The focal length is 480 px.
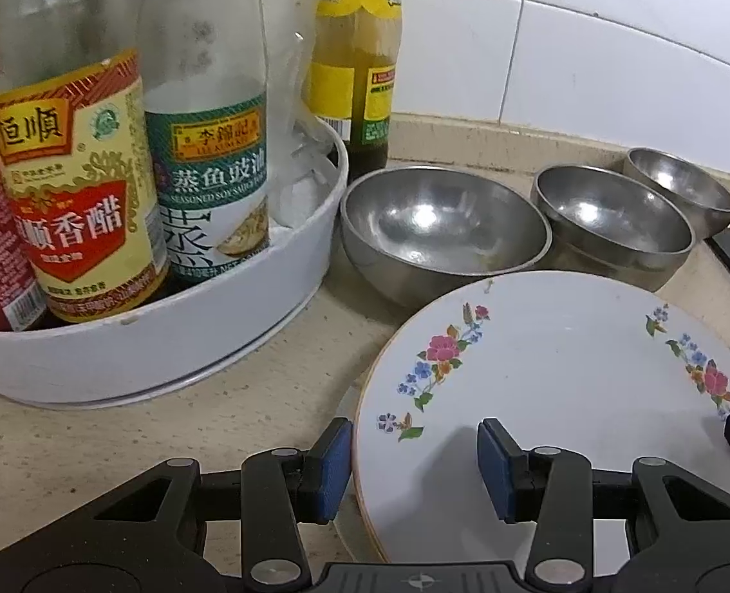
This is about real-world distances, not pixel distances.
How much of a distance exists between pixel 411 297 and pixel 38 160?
0.182 metres

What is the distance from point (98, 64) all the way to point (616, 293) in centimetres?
22.2

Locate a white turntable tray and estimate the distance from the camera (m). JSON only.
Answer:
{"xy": [132, 347], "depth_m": 0.182}

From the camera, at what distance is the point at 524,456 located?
0.107 metres

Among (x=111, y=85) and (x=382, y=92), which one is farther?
(x=382, y=92)

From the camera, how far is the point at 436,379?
17.2cm

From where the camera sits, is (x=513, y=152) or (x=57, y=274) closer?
(x=57, y=274)

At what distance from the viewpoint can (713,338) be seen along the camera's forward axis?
16.9cm

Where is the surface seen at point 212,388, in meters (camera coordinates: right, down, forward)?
(-0.075, 0.044, 0.222)

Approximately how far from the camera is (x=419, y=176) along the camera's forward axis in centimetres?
29.8

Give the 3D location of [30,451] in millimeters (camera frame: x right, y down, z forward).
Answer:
(-165, 71, 182)

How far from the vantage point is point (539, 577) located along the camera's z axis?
0.054 m

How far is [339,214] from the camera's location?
256mm

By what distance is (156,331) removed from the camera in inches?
7.26

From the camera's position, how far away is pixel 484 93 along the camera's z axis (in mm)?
406

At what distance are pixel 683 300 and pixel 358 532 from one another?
0.949 feet

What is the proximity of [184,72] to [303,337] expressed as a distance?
0.145 m

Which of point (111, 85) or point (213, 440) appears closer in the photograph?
point (111, 85)
